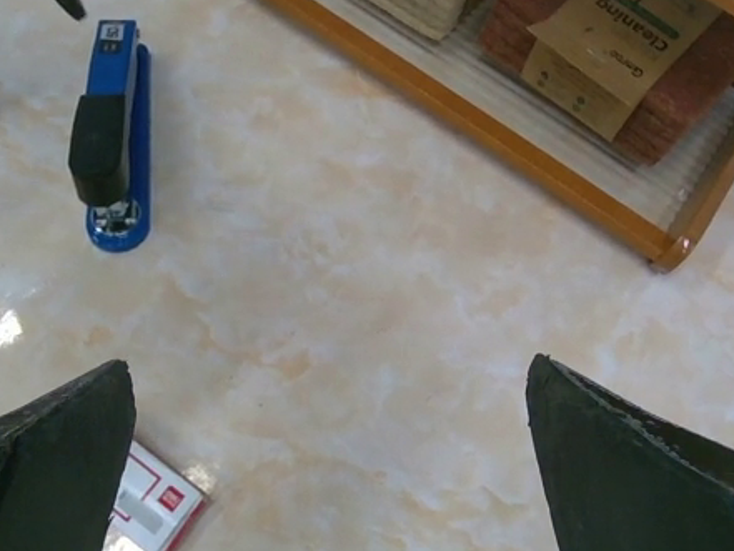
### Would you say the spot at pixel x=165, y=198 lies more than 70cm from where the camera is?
No

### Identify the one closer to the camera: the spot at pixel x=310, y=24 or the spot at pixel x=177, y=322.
The spot at pixel x=177, y=322

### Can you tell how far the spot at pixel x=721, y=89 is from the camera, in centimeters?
39.7cm

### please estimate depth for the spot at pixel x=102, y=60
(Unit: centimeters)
38.7cm

